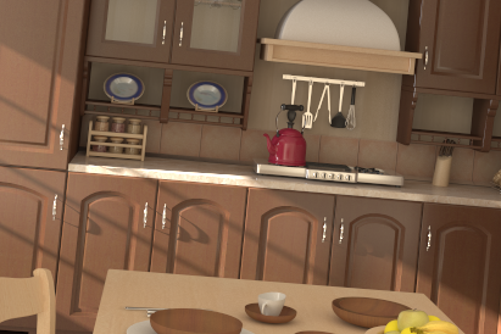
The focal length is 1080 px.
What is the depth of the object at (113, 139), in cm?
525.7
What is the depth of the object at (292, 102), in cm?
548.1
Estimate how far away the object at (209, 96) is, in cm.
534.1
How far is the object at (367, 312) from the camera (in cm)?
267.0
